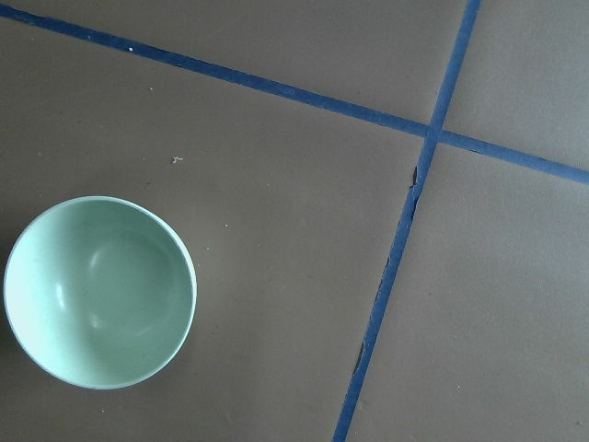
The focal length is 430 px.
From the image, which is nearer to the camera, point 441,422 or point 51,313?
point 51,313

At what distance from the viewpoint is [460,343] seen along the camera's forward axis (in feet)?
1.14

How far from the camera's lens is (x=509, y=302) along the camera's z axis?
0.34 meters

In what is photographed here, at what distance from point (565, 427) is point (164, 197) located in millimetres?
380

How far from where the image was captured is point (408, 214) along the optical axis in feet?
1.12

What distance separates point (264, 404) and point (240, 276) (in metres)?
0.11

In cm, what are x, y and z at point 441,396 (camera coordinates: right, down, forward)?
(11.9, 14.5, 34.9)

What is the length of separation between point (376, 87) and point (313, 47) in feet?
0.20

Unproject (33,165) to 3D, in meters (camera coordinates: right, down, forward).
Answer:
(-0.214, -0.044, 0.347)

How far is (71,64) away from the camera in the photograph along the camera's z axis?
341mm

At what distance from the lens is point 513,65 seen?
33.3 centimetres

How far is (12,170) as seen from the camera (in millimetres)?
347

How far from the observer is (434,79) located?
335mm

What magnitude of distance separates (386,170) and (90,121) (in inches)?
9.52

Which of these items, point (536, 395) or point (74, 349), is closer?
point (74, 349)

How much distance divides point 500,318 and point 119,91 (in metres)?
0.36

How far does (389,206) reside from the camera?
1.120ft

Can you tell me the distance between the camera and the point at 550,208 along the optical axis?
33.9 centimetres

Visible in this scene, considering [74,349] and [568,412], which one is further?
[568,412]

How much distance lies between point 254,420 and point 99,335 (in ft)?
0.47

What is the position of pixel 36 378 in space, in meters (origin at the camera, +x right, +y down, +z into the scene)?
(-0.217, 0.133, 0.355)
